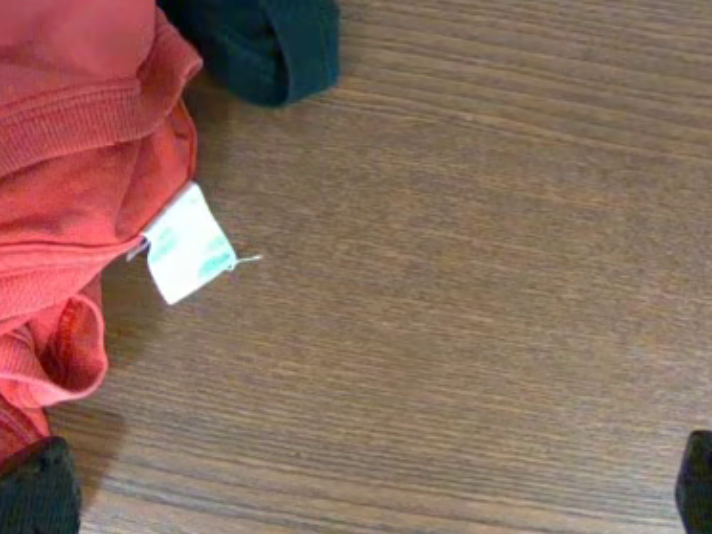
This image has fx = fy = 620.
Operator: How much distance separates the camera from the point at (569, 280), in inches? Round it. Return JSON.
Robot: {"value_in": 9}
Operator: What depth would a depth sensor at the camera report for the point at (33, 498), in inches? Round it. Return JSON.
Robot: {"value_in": 3}
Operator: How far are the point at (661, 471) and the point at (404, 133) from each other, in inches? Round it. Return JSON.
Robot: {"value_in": 6}
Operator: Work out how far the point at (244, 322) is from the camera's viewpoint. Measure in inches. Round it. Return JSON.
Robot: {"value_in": 10}
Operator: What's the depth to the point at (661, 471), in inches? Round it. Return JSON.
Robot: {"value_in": 9}
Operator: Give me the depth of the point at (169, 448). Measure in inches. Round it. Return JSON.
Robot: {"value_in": 9}
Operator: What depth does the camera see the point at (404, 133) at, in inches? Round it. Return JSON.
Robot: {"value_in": 10}
